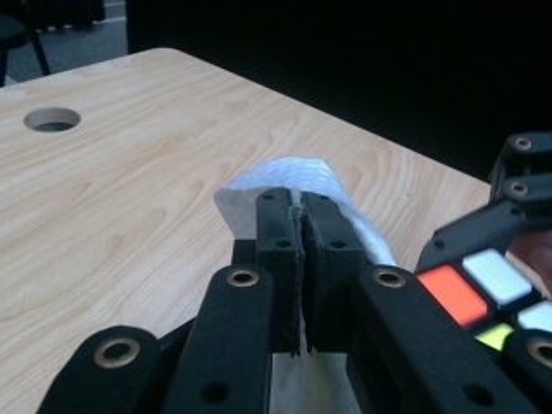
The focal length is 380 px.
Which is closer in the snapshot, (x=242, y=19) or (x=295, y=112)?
(x=295, y=112)

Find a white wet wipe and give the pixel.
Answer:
(285,176)

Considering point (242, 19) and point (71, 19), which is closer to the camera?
point (242, 19)

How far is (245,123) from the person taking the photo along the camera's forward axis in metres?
0.422

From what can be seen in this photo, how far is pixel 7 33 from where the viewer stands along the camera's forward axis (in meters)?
0.905

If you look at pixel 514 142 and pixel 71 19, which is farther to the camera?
pixel 71 19

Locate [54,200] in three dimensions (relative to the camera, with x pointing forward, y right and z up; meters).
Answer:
(0.274, -0.167, 0.005)

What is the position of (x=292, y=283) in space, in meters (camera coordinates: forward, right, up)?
(0.078, 0.003, -0.016)

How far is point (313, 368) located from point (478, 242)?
0.064 meters

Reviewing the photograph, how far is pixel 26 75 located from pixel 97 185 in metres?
1.581

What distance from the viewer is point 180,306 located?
0.753ft

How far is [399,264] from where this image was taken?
29.8 cm

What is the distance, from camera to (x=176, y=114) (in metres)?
0.405

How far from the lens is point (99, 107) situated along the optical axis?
0.386 m

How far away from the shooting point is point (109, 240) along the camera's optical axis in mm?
256

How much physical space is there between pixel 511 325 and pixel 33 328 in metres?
0.222

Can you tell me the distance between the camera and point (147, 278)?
0.240 meters

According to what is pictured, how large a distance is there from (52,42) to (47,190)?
6.541 ft
